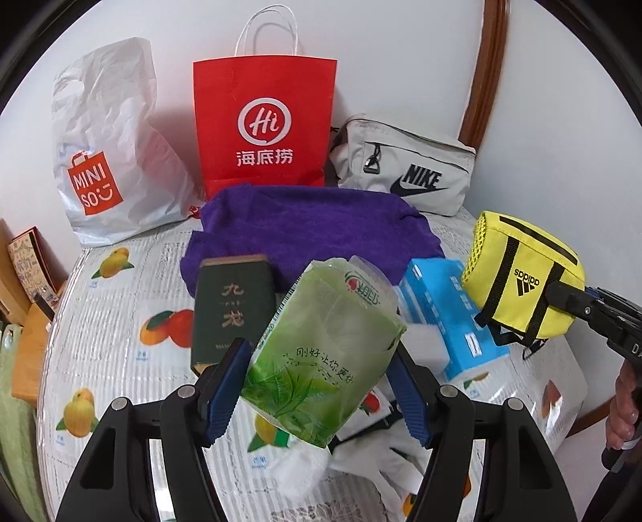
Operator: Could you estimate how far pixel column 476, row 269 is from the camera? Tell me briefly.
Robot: Along the camera's viewing axis, pixel column 476, row 269 is 13.7cm out.
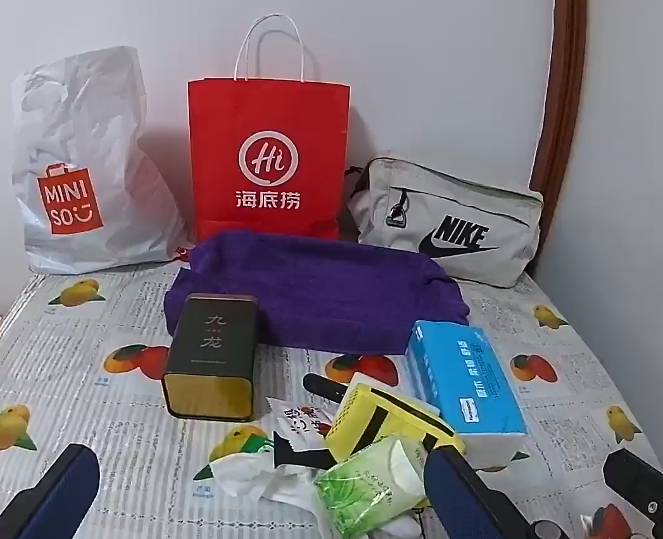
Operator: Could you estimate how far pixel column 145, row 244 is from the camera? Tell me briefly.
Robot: Along the camera's viewing axis, pixel column 145, row 244 is 51.5cm out.
